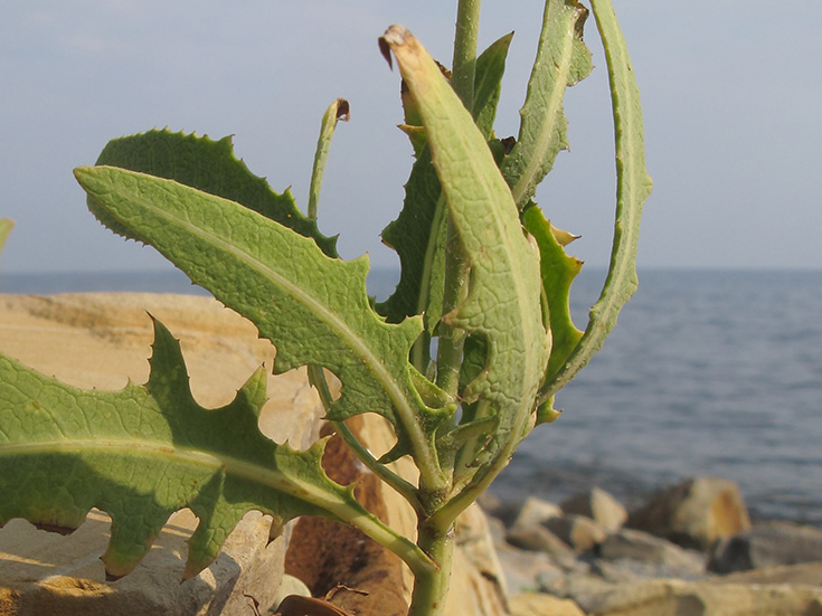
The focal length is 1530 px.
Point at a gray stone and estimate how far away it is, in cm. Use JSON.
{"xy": [693, 512], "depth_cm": 486.2}
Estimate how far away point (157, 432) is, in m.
0.913
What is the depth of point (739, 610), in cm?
228.1
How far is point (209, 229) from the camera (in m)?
0.875
